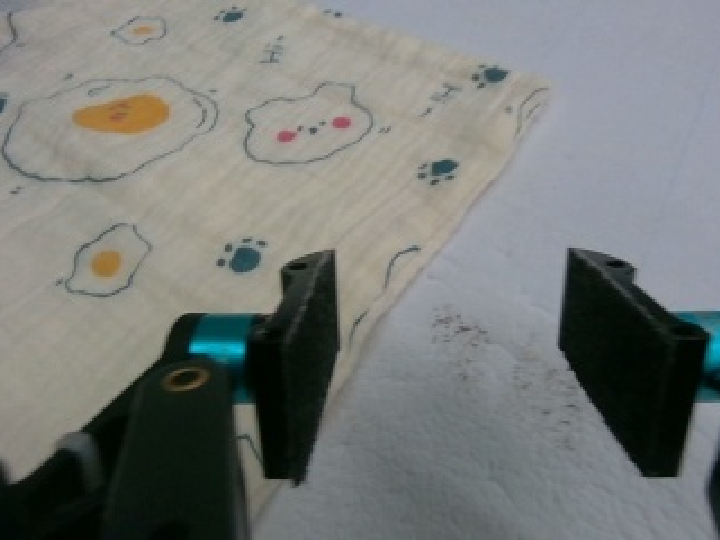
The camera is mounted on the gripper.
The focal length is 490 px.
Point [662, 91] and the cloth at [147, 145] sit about 8.9 inches from each other.
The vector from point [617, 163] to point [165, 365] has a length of 7.0 inches.
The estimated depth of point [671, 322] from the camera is 2.7 inches.
